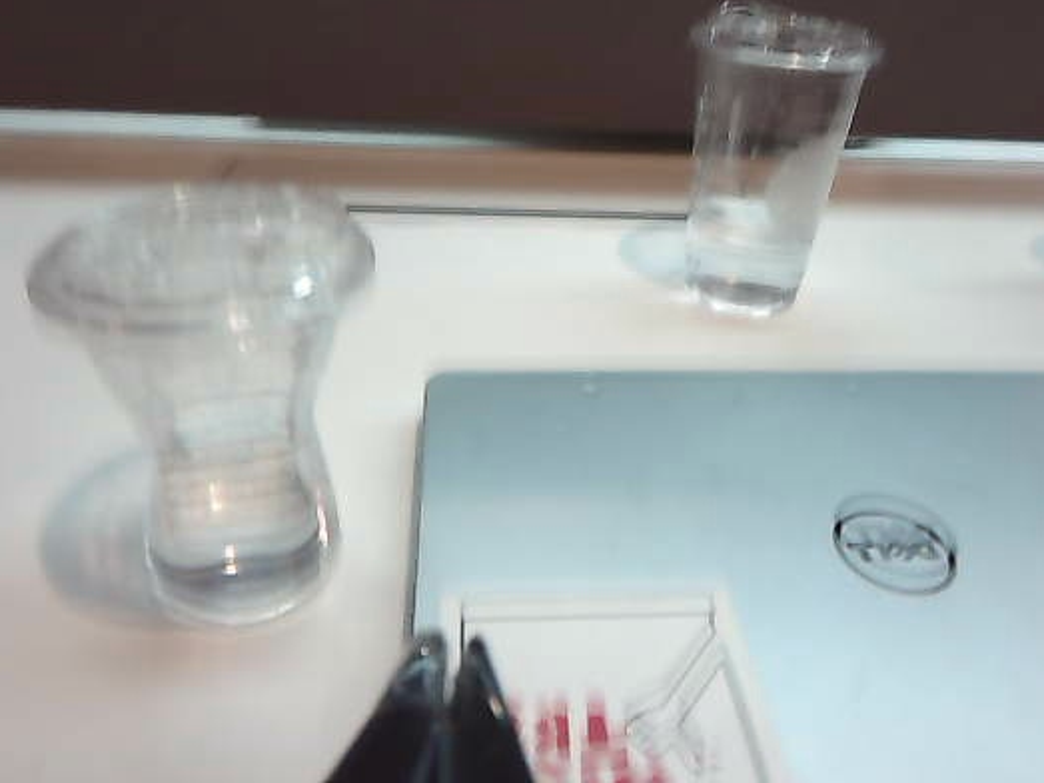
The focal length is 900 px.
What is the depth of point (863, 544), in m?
0.315
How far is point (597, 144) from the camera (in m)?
0.728
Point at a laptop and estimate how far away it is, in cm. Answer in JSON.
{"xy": [927, 552], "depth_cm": 31.2}
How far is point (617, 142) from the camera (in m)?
0.728
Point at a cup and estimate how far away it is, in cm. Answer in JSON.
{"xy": [779, 72], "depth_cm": 43.0}
